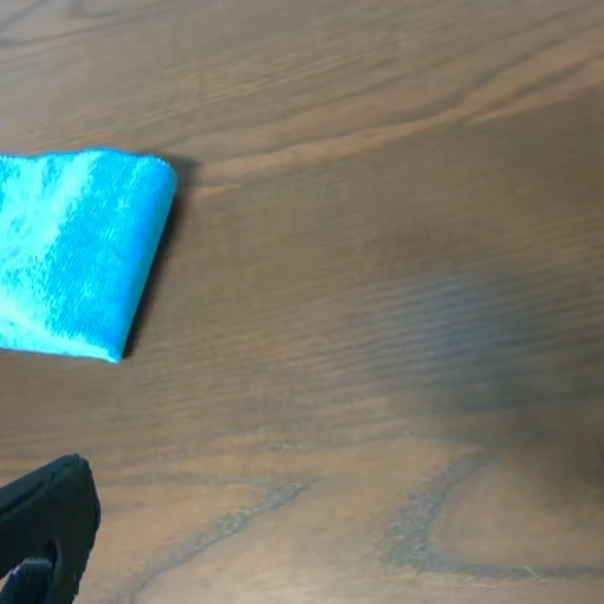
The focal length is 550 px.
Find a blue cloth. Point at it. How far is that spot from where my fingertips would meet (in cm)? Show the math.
Where the fingertips would meet: at (349, 499), depth ≈ 9.5 cm
Blue cloth: at (44, 235), depth ≈ 29.4 cm
Forward = object depth - fingertip depth = 29.4 - 9.5 = 19.9 cm
Right of the fingertips ≈ -16.6 cm
Down from the fingertips ≈ -7.0 cm
Straight-line distance = sqrt(forward^2 + right^2 + down^2) = sqrt(19.9^2 + (-16.6)^2 + (-7.0)^2) = 26.8 cm
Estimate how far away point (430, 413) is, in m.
0.246
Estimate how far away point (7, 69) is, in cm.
45.7
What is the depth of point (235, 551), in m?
0.243
